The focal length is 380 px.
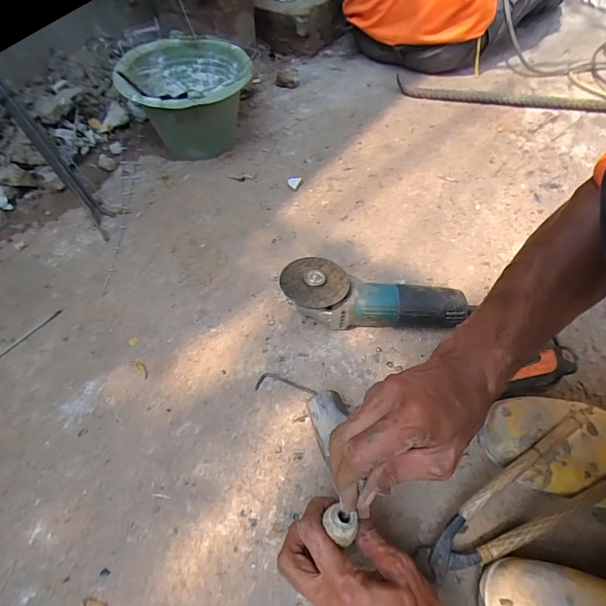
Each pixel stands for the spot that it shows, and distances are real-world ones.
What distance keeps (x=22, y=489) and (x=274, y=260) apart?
463 mm

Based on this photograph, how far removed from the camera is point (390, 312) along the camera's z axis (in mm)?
531

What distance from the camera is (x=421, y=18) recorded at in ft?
3.275

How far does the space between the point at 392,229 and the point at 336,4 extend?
3.076 ft

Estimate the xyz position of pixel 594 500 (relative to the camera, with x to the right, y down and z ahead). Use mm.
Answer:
(305, 207, 394)

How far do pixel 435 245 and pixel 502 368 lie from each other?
421mm

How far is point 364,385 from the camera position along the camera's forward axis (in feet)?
1.723

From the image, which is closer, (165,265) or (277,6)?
(165,265)

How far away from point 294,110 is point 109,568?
39.36 inches

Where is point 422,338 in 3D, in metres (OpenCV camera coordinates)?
(0.180, 0.054, 0.570)

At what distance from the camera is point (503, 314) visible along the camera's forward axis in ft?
1.056

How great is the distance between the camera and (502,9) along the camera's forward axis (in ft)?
3.410

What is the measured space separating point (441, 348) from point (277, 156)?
67.4cm

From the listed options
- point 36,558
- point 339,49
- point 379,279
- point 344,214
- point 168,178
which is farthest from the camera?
point 339,49

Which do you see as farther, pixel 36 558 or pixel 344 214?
pixel 344 214

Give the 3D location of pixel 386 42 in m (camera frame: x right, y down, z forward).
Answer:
(0.246, -0.767, 1.112)

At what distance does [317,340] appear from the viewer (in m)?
0.565

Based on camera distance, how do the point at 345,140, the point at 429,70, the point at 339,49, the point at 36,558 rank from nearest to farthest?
the point at 36,558 → the point at 345,140 → the point at 429,70 → the point at 339,49

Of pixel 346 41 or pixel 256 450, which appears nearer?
pixel 256 450

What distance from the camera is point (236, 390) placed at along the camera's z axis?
518 mm

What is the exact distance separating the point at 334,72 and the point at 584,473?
115.8 cm

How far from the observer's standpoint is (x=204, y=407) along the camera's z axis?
19.86 inches

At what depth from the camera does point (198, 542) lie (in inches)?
16.26
